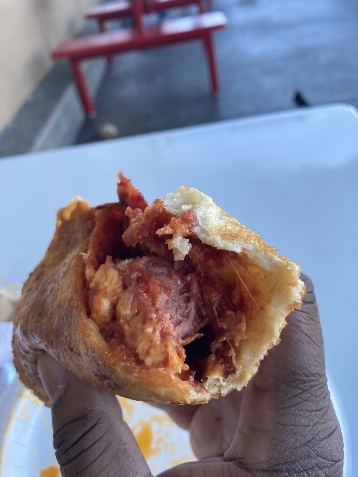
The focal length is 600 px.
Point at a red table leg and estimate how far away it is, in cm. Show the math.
Location: (211, 62)
Opposite edges: (207, 34), (216, 93)
Span in the image = sqrt((216 - 207)^2 + (93 - 34)^2) = 60 px
Real span ≈ 37.6 cm
Depth = focal length * real span / span in the image = 600 * 37.6 / 60 = 376.0 cm
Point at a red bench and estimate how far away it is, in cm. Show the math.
Location: (141, 43)
Opposite edges: (53, 58), (227, 23)
Span in the image = sqrt((227 - 53)^2 + (58 - 23)^2) = 177 px
Real span ≈ 107.1 cm
Depth = focal length * real span / span in the image = 600 * 107.1 / 177 = 363.1 cm
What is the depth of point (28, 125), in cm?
291.9
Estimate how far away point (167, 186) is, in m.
1.876
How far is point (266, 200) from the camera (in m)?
1.810
